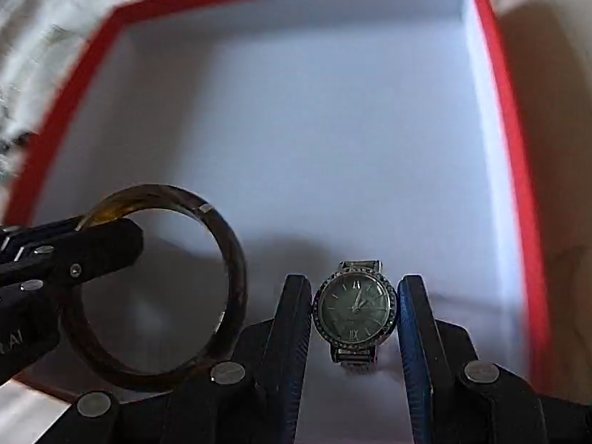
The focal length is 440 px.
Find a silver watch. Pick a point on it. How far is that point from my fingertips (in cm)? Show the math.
Where the fingertips would meet: pixel (357, 297), depth ≈ 12.9 cm
Silver watch: pixel (356, 302), depth ≈ 11.3 cm
Ahead = object depth − fingertip depth = 11.3 − 12.9 = -1.6 cm
Right of the fingertips ≈ 0.0 cm
Down from the fingertips ≈ -0.3 cm
Total distance = √(ahead² + right² + down²) = √((-1.6)² + 0.0² + (-0.3)²) = 1.6 cm
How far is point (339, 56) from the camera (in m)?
0.215
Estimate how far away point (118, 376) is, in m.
0.124
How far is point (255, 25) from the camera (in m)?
0.229
